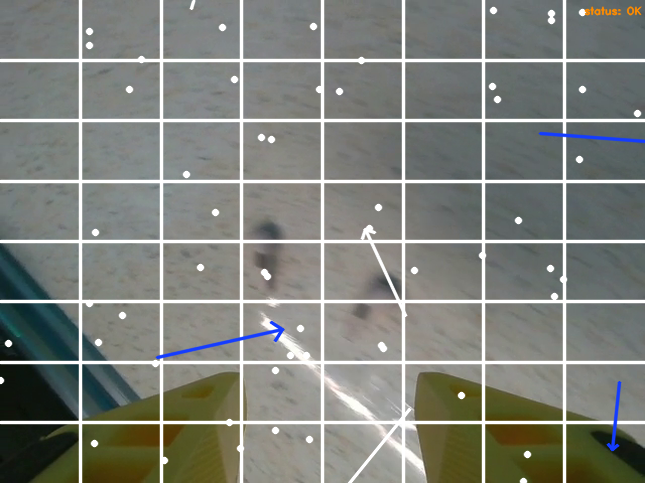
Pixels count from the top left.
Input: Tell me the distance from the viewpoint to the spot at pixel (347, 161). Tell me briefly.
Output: It's about 19.1 cm away.
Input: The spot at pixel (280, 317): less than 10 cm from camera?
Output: nope
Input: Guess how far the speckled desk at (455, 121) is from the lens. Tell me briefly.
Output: It's about 17.6 cm away.
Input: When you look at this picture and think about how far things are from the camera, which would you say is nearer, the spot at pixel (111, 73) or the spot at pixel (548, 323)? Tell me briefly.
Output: The spot at pixel (548, 323), I think.
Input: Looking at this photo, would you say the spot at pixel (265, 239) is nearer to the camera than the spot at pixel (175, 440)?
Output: nope
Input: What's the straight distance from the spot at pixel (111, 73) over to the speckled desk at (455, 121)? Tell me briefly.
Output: Around 19.6 cm, point to point.
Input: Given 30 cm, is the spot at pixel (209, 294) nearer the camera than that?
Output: yep
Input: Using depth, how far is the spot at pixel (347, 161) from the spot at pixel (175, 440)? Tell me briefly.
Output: That's roughly 15.1 cm.
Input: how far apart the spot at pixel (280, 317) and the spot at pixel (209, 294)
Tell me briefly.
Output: My estimate is 4.3 cm.
